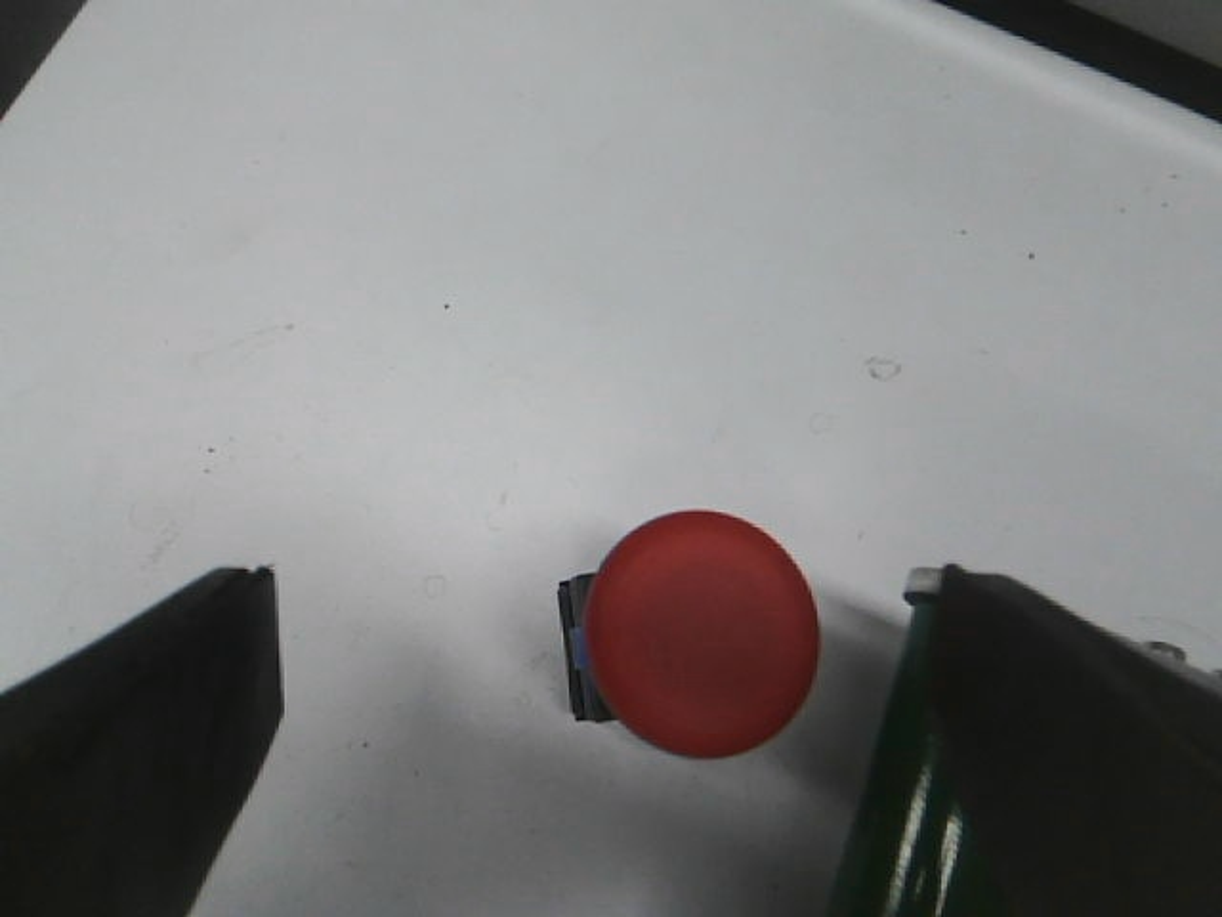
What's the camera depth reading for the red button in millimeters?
154 millimetres

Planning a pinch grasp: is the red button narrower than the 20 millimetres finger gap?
no

